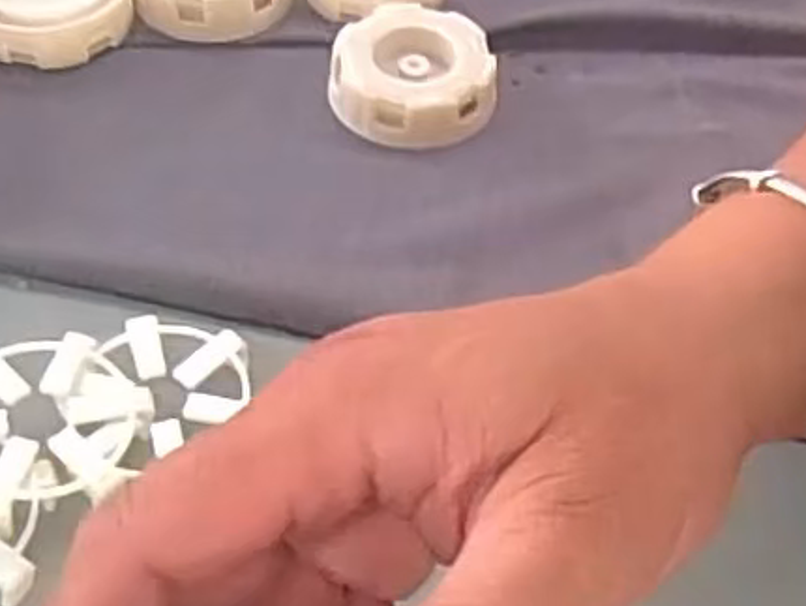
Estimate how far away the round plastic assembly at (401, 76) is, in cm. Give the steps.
Edge pixels: (327, 76), (497, 76)
Actual span ≈ 6.6 cm
Span in the image = 497 − 327 = 170 px
Focal length ≈ 1130 px
Depth = focal length × actual span / span in the image = 1130 × 6.6 / 170 = 43.9 cm
